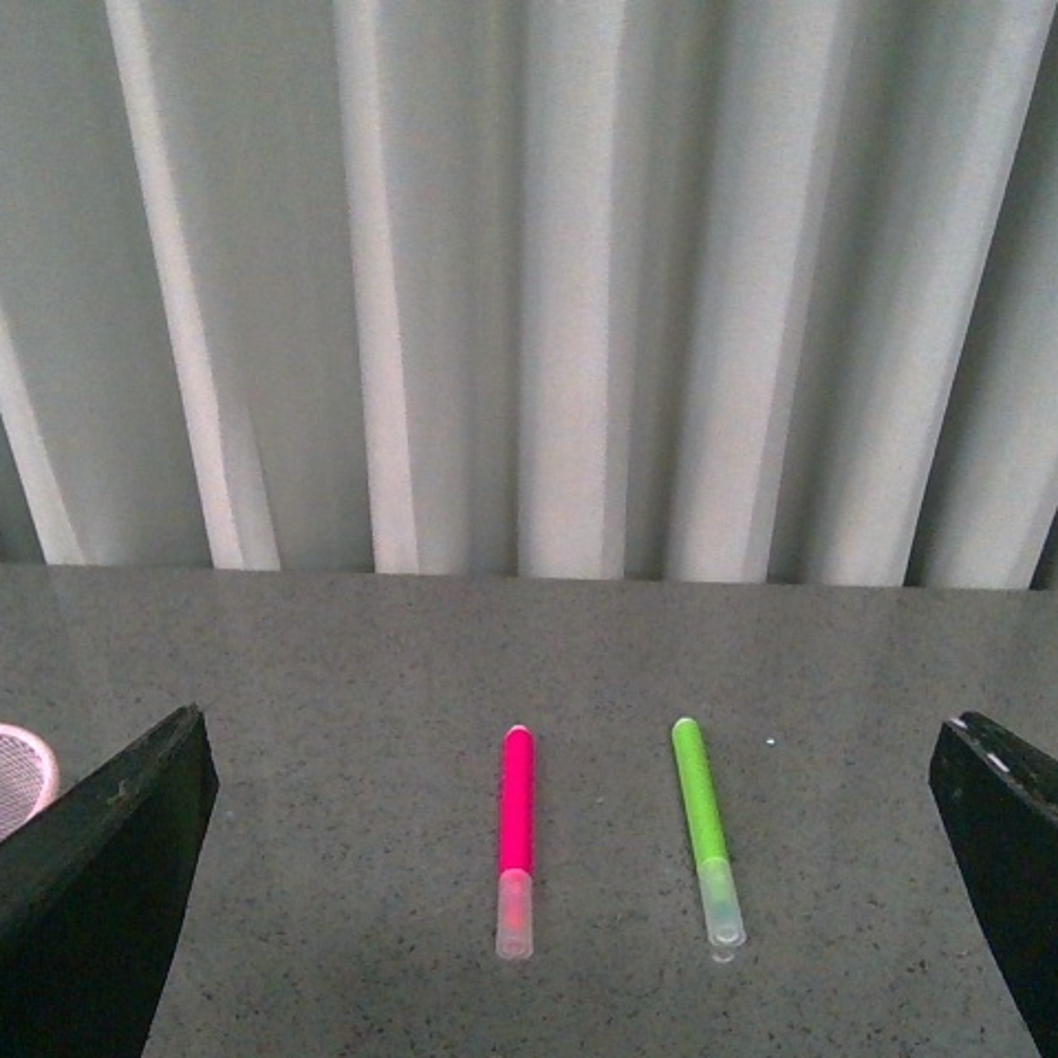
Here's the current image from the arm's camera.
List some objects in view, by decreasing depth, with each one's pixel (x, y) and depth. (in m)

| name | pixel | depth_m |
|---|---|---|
| green marker | [724, 922] | 0.376 |
| pink marker | [514, 940] | 0.368 |

